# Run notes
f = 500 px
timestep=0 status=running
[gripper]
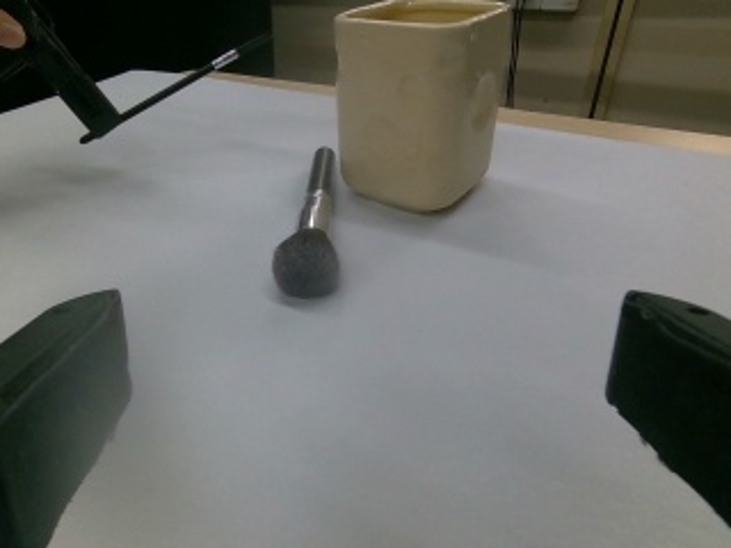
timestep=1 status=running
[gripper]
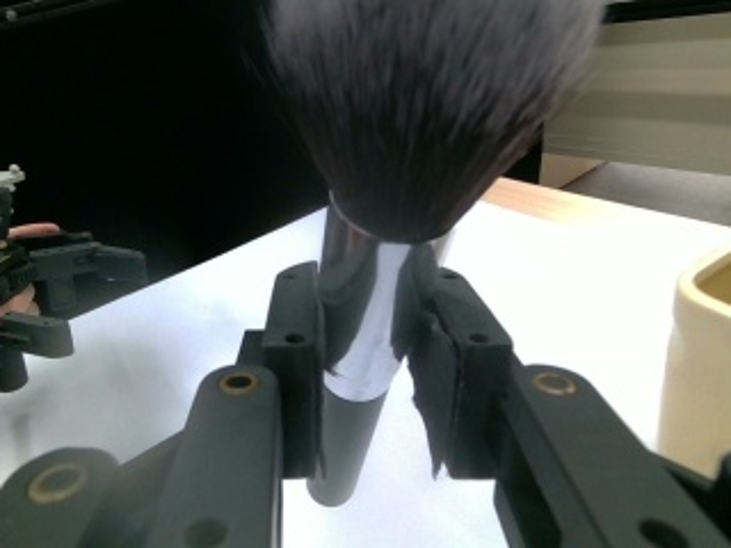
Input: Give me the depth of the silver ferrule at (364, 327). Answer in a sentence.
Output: The z-distance from the camera to the silver ferrule at (364, 327) is 9.1 centimeters.
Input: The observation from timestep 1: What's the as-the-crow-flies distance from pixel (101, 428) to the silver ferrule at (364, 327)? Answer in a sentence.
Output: The distance separating pixel (101, 428) and the silver ferrule at (364, 327) is roughly 33.7 centimeters.
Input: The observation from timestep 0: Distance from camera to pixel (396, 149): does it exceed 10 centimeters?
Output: yes
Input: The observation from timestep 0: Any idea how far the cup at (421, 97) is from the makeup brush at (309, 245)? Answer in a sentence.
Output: Between the cup at (421, 97) and the makeup brush at (309, 245), the distance is 10.0 centimeters.
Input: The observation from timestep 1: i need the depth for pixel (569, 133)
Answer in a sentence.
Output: Measured from the camera, pixel (569, 133) is 166.2 centimeters away.
